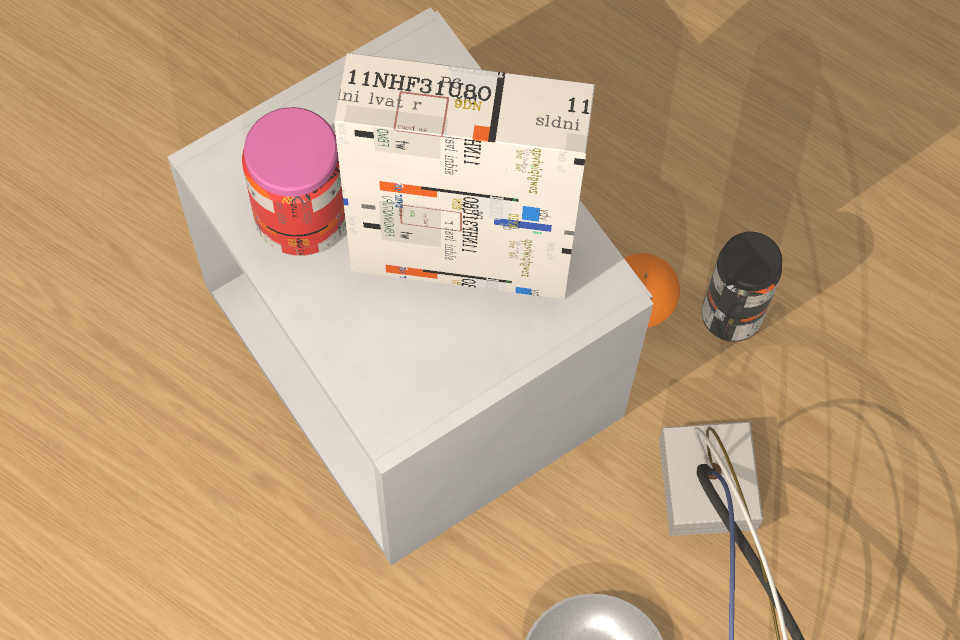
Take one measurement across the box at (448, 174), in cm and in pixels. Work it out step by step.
Physical size ≈ 18.8 cm
Edges: (339, 160), (579, 191)
Size in the image = √((579 - 339)² + (191 - 160)²) = 242 px
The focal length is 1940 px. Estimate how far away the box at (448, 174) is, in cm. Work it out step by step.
Depth = focal length × physical size / size in the image = 1940 × 18.8 / 242 = 150.7 cm
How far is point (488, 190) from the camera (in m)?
1.53
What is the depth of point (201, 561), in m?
1.93
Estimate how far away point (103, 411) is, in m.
1.99
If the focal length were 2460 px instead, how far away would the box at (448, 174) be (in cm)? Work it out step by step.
Depth = focal length × physical size / size in the image = 2460 × 18.8 / 242 = 191.1 cm
